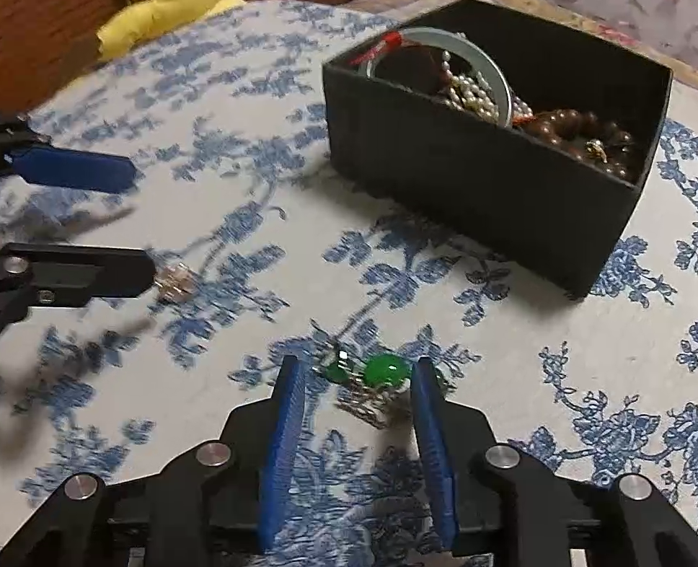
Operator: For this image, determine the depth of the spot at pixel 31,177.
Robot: 156 millimeters
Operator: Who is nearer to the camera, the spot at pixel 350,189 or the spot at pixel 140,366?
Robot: the spot at pixel 140,366
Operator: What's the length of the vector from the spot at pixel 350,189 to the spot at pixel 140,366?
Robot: 117 millimeters
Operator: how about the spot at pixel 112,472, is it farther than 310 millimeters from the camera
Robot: no
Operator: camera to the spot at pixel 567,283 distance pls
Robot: 154 millimeters
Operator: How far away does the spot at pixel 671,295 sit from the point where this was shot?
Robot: 151 millimeters
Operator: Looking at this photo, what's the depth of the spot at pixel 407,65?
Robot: 206 millimeters
